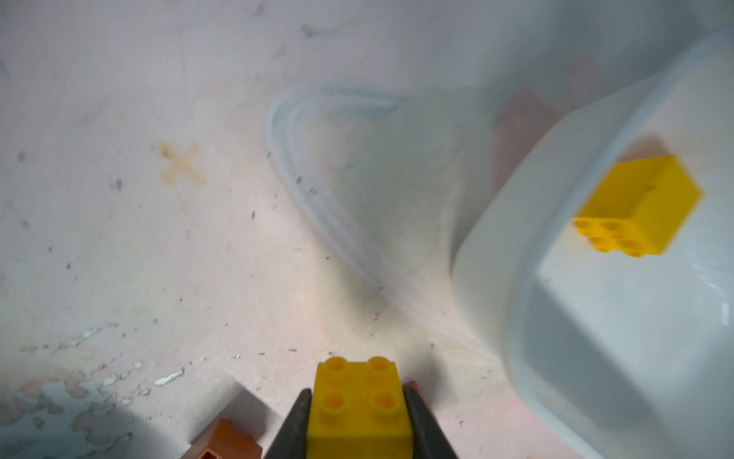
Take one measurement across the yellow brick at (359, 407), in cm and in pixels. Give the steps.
Physical size ≈ 2.9 cm
Endpoints: (310, 407), (406, 407)
Apparent size = 406 - 310 = 96 px
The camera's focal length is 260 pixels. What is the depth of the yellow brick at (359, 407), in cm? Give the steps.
Distance = focal length · physical size / apparent size = 260 · 2.9 / 96 = 7.9 cm
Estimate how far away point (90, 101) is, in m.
0.115
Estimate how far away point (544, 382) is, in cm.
18.0
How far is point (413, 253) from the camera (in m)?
0.152
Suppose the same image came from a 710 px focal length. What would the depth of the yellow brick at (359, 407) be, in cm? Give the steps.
Distance = focal length · physical size / apparent size = 710 · 2.9 / 96 = 21.4 cm
